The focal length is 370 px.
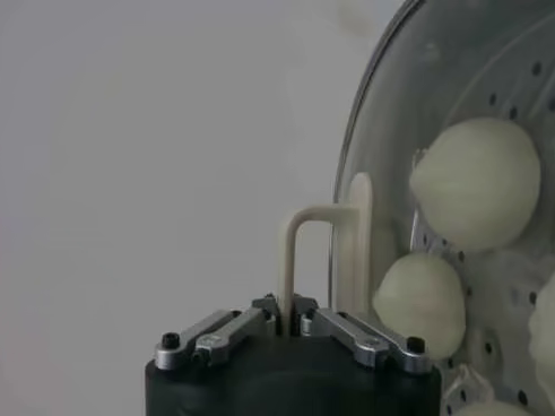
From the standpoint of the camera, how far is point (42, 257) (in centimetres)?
48.4

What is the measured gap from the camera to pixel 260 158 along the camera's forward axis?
50.4 cm

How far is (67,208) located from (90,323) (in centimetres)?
15.6

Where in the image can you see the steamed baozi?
(476, 180)

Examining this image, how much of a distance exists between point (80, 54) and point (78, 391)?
0.447m

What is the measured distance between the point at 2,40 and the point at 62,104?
0.383ft

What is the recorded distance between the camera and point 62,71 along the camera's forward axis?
498 mm

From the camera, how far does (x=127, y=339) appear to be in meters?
0.479

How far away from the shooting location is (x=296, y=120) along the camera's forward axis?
502 millimetres

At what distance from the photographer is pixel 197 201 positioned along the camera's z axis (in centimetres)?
50.7

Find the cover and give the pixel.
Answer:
(352, 243)

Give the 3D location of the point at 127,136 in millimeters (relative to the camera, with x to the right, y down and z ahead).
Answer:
(-207, -98, 504)

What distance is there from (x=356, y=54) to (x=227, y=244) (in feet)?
1.036

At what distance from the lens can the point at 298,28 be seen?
511 mm

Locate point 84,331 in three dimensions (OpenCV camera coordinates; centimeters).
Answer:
(-25.3, 16.2, 47.7)

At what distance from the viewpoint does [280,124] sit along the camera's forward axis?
500 mm
